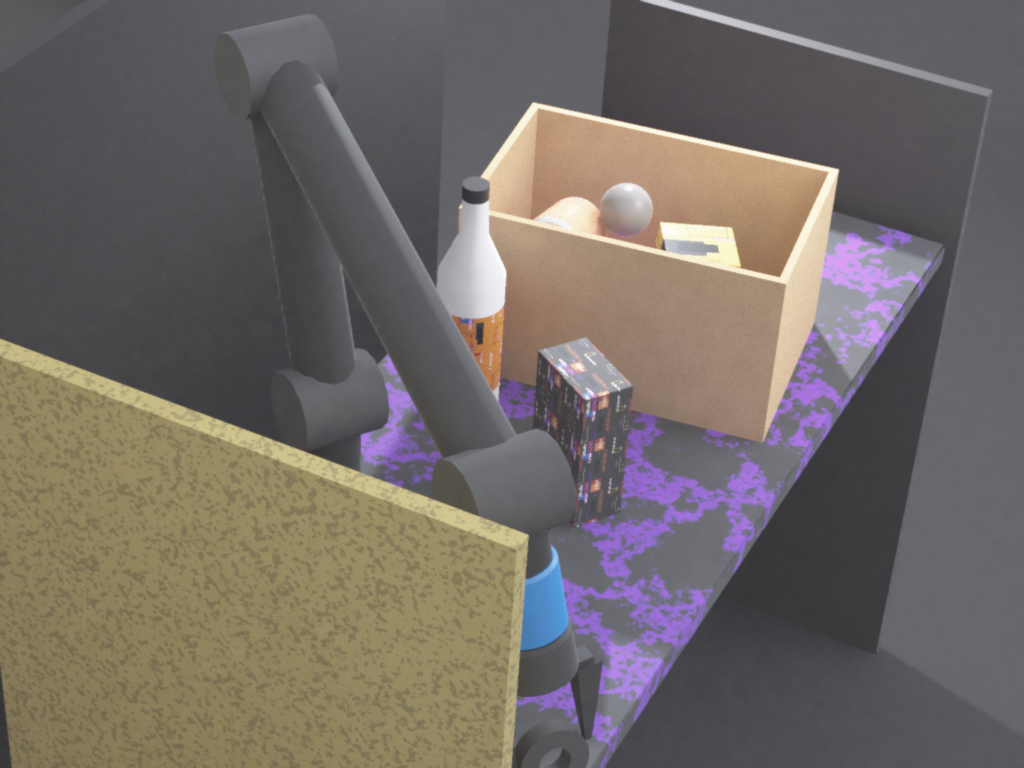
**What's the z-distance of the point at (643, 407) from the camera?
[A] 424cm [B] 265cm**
B

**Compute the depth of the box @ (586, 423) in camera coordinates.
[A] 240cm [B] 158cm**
A

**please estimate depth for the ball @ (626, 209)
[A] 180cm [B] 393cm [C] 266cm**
C

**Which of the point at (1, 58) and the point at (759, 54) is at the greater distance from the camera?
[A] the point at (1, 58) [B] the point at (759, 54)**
B

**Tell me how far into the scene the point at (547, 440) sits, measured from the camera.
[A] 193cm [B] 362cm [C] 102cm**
A

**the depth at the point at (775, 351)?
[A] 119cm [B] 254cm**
B

